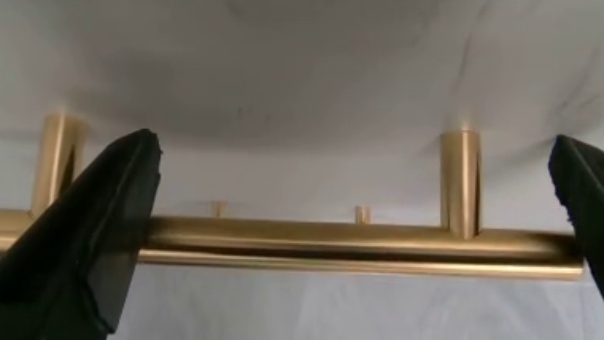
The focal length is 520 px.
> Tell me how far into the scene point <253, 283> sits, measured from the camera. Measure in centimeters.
54.2 cm or so.
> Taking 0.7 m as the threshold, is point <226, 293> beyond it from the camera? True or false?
False
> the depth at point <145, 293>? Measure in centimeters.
54.0 cm, roughly.
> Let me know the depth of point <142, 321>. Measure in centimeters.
53.6 cm, roughly.
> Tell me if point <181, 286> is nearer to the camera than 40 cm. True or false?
False
